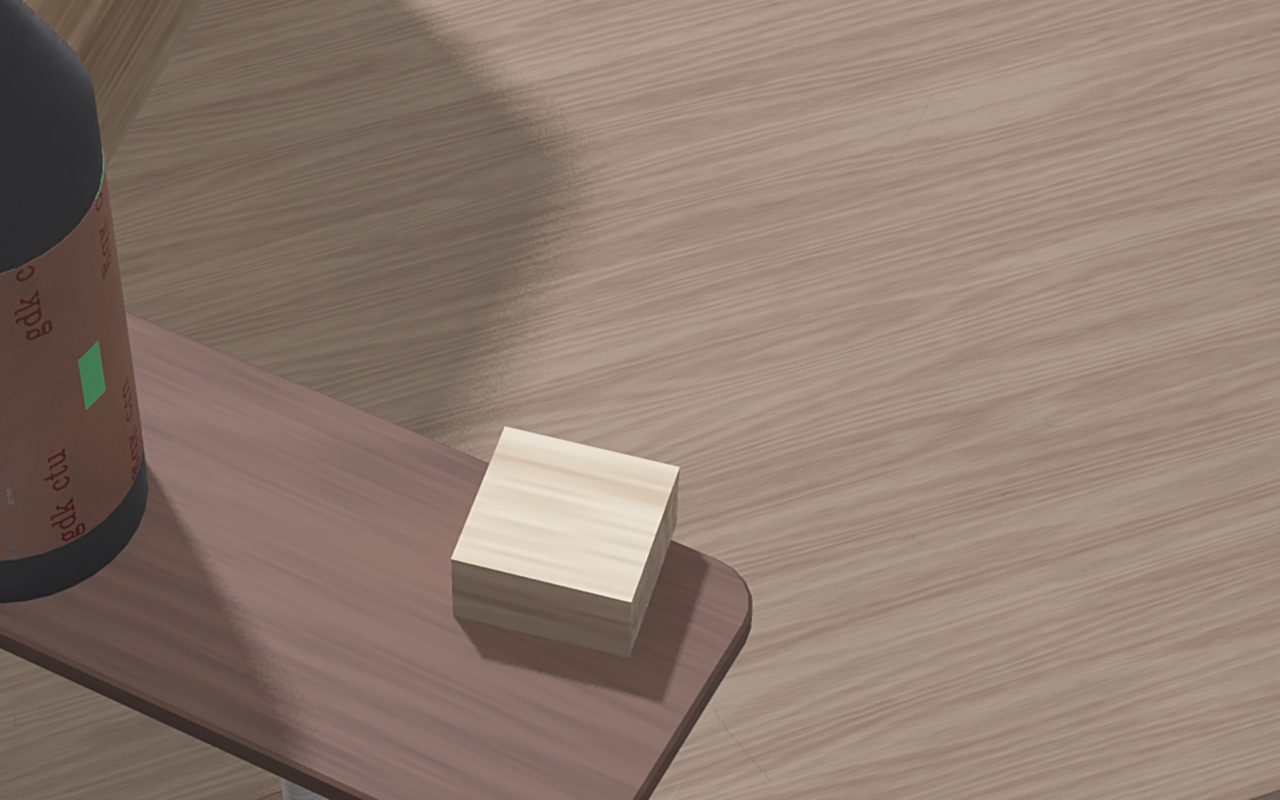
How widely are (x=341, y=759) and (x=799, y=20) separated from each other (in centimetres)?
42.4

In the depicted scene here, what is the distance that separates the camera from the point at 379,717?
2.310ft

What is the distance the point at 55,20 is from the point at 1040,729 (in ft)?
1.108

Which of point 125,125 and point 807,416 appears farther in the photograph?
point 125,125

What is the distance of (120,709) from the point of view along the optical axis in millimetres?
876

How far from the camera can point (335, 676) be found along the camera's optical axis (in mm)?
711

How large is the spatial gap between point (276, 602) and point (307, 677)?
21 mm

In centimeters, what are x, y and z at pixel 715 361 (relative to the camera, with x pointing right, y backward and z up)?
(2.2, -96.1, 1.1)

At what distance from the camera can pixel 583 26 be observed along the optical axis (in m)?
1.051

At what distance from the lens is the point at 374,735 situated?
2.300 ft

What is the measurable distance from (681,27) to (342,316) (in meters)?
0.160

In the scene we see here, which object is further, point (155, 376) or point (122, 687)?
point (155, 376)

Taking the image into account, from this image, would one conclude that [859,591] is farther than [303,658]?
Yes

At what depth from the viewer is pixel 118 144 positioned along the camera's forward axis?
101.1cm

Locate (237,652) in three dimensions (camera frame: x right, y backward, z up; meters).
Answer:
(-0.086, -0.714, -0.054)

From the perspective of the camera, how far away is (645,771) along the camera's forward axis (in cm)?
69.7

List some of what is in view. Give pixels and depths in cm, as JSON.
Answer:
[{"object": "block", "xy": [565, 541], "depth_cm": 71.1}]

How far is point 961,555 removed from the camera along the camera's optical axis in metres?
0.917
